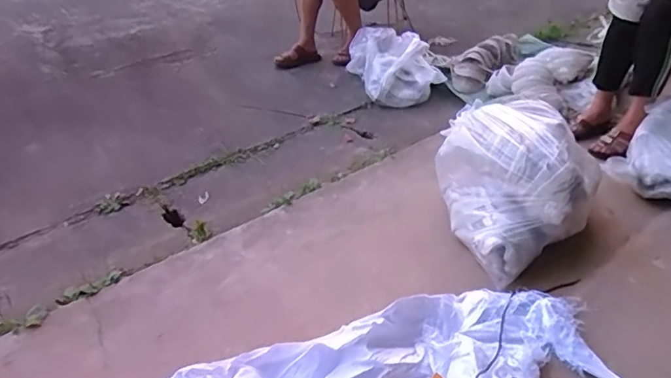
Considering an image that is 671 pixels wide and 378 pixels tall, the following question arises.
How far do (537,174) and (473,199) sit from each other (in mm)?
192

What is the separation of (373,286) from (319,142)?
0.906 m

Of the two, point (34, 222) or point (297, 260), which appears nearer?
point (297, 260)

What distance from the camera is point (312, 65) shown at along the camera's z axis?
286.3cm

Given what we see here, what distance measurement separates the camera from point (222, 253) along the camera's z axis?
1377 mm

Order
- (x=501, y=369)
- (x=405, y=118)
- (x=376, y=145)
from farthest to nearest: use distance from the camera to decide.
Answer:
(x=405, y=118), (x=376, y=145), (x=501, y=369)

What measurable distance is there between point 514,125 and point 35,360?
1274mm

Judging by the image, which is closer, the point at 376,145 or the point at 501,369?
the point at 501,369

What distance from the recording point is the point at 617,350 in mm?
1018

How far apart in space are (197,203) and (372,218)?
598 mm

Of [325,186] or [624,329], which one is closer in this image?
[624,329]

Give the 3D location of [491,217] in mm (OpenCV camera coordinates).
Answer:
(383, 70, 1232)

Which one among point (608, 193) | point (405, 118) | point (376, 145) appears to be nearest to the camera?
point (608, 193)

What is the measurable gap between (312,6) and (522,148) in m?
1.915

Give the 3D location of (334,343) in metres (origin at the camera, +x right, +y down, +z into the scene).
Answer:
(-0.002, 0.306, 0.991)

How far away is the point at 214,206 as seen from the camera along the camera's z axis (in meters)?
1.668

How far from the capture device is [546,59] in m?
2.053

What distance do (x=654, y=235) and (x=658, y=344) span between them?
376 mm

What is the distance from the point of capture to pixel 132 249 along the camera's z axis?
1.507 metres

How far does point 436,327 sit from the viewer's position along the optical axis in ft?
3.489

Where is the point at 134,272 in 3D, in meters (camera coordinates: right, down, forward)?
(-0.543, 0.225, 1.355)

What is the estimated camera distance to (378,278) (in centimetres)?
126.9

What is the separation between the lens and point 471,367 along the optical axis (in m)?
0.900
